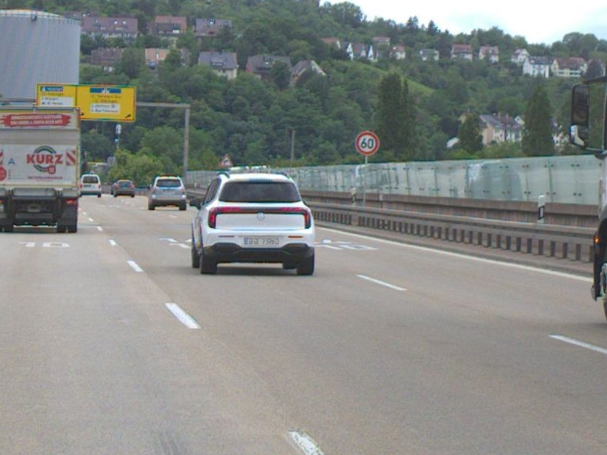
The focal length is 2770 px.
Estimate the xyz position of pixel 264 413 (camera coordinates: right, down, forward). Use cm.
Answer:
(-25, 122, 1822)

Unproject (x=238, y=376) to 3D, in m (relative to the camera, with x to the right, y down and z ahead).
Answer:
(-0.50, 1.15, 21.61)

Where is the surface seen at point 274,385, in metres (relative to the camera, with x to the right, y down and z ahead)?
(-0.22, 1.17, 20.66)

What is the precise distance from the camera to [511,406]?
1904 cm

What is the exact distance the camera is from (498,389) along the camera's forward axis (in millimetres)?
20761

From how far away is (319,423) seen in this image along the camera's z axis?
17.5 metres

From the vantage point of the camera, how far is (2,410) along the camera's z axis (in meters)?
18.2

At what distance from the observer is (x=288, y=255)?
44.4 m

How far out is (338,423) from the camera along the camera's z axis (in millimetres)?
17463

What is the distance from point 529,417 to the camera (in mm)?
18232

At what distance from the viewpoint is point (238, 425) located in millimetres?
17234

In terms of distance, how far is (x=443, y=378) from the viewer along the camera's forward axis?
21733mm
